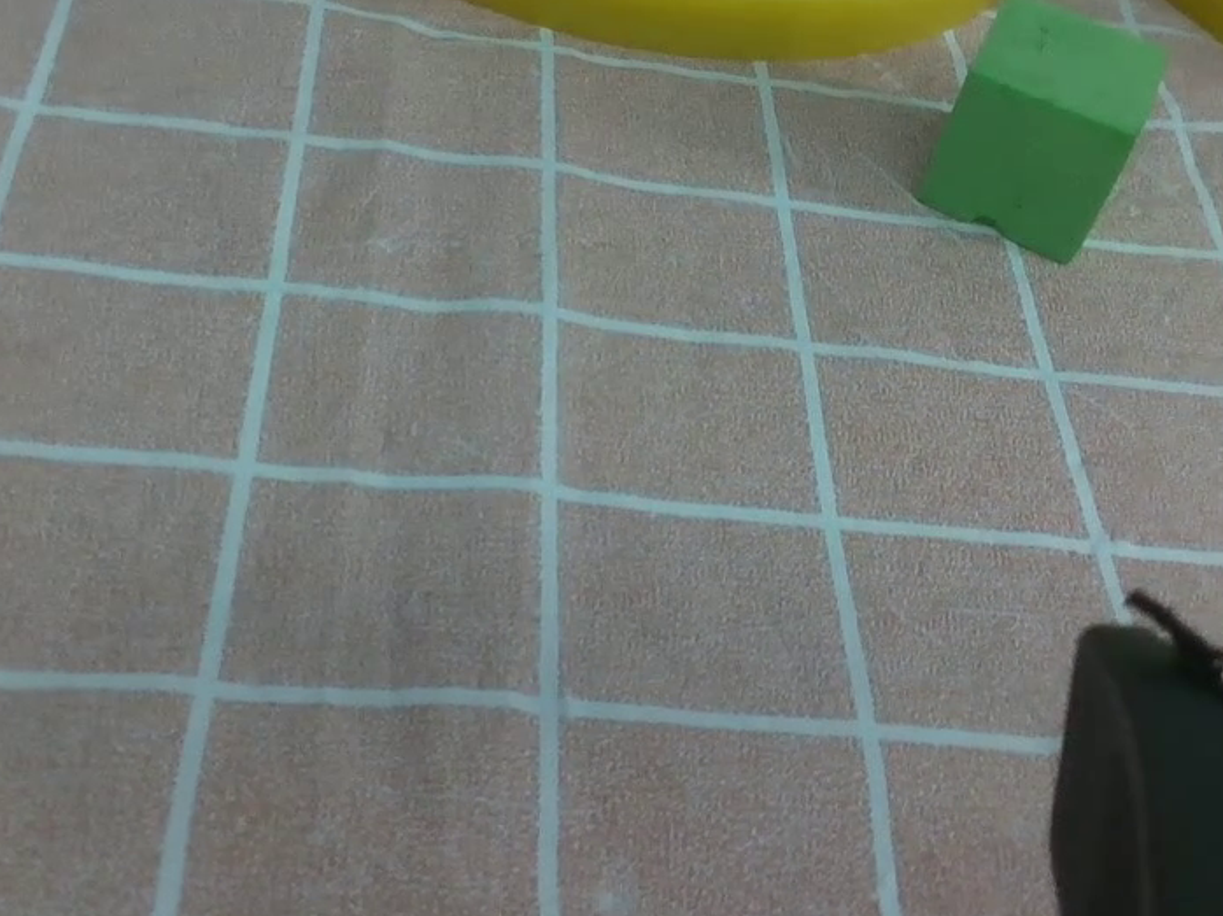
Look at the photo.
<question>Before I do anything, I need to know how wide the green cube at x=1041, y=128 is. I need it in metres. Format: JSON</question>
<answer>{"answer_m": 0.032}</answer>
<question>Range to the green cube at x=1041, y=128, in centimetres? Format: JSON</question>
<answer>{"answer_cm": 27.9}</answer>
